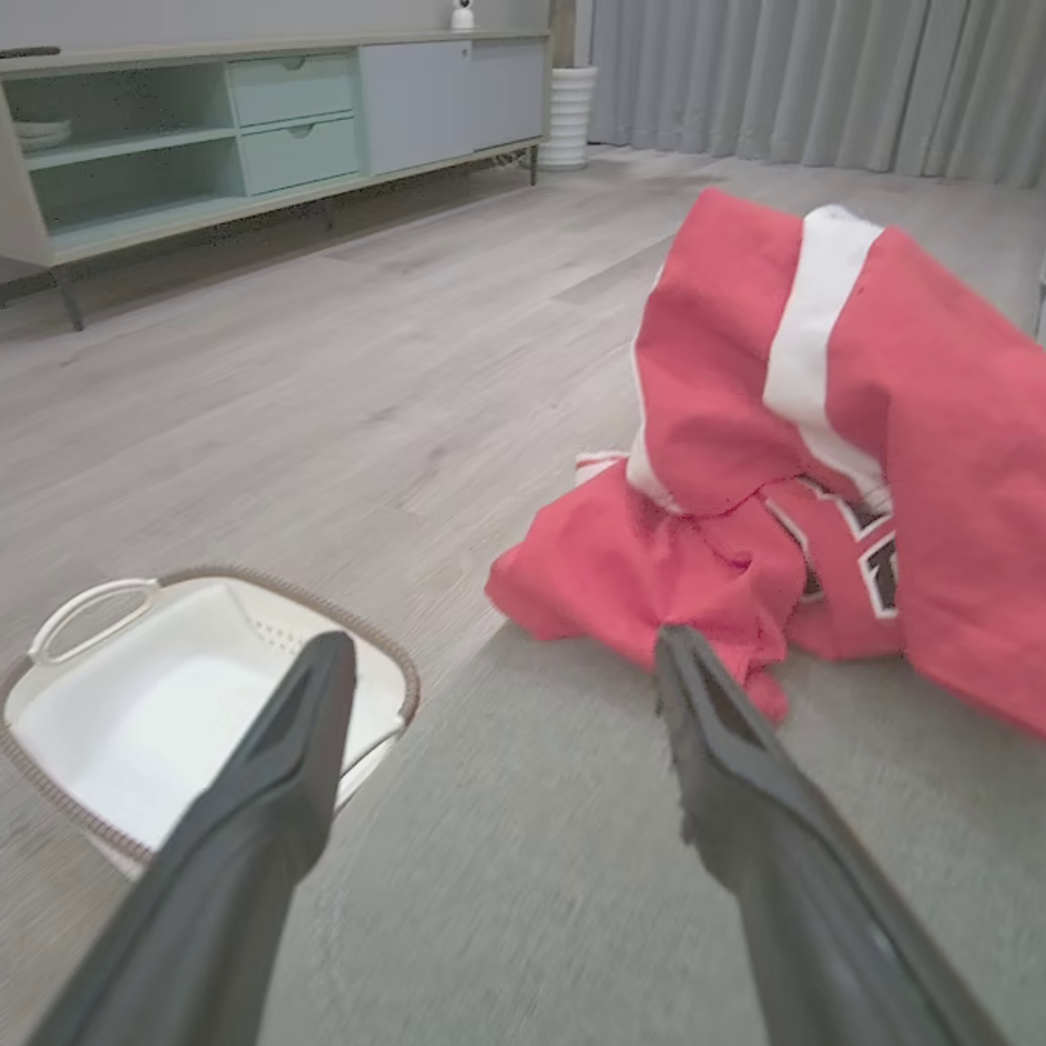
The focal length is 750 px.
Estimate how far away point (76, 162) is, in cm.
164.1
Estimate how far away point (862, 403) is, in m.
0.23
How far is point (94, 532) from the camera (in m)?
1.01
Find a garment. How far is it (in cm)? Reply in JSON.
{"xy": [976, 520], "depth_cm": 21.3}
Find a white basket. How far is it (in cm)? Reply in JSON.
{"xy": [122, 712], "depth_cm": 61.1}
